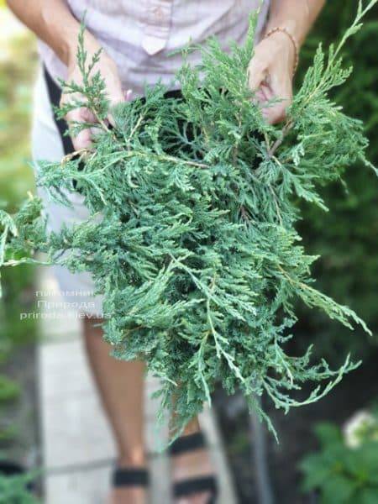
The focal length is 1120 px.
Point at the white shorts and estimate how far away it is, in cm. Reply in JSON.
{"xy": [55, 211], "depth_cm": 196.1}
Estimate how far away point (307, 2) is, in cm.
172.8
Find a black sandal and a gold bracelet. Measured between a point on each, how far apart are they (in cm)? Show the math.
Black sandal: pixel (193, 481), depth: about 243.4 cm
Gold bracelet: pixel (292, 41), depth: about 169.2 cm
Difference in the image plane: about 82.9 cm
Depth difference = 243.4 - 169.2 = 74.2 cm
Distance = sqrt(difference in the image plane^2 + depth difference^2) = sqrt(82.9^2 + 74.2^2) = 111.3 cm
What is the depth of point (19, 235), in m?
1.51
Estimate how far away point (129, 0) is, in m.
1.75
